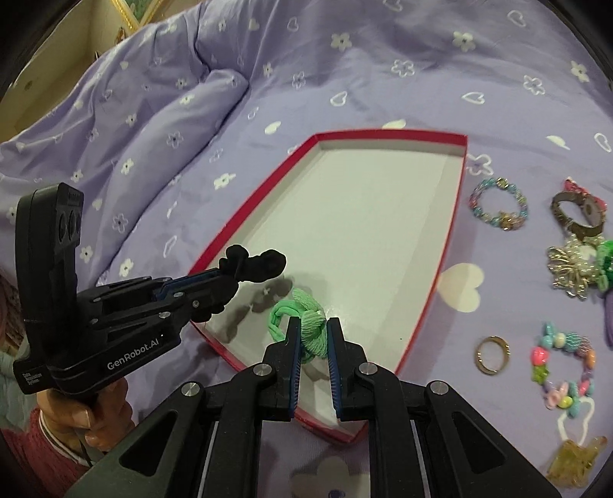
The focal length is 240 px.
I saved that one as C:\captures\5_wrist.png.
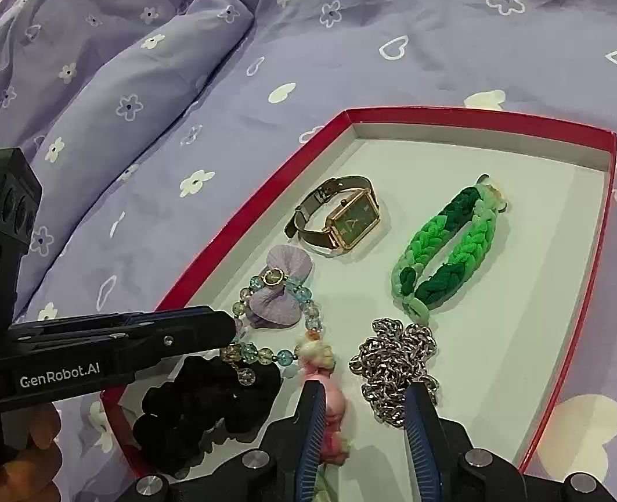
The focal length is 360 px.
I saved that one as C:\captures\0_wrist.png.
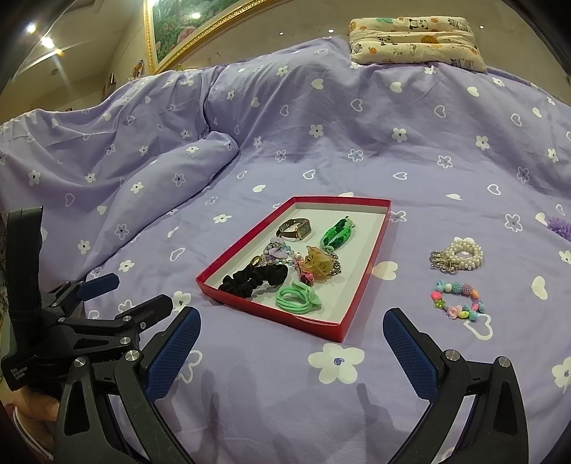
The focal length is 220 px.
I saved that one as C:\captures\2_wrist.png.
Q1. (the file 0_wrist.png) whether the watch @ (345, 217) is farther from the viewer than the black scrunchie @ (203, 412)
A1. yep

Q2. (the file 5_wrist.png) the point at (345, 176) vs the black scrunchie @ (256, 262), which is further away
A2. the point at (345, 176)

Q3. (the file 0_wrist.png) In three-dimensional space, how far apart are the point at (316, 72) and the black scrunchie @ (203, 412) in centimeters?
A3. 38.7 centimeters

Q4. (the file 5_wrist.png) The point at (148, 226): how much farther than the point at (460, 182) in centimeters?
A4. 25.4 centimeters

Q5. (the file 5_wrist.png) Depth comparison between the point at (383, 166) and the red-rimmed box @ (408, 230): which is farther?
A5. the point at (383, 166)

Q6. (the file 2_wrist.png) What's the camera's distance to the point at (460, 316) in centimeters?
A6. 16.8 centimeters

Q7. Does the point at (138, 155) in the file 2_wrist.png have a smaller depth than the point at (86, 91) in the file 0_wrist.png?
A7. nope

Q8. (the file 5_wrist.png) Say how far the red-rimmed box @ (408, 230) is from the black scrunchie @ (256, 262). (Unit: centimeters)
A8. 12.4 centimeters

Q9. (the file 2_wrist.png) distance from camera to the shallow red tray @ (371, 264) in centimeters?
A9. 25.7 centimeters

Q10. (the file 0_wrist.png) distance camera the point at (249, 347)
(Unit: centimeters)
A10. 16.9 centimeters

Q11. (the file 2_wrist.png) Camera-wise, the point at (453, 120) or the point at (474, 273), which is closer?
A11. the point at (474, 273)

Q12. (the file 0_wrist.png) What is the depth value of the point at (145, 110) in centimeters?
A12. 51.5 centimeters

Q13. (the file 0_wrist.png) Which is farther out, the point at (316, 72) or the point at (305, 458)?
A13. the point at (316, 72)

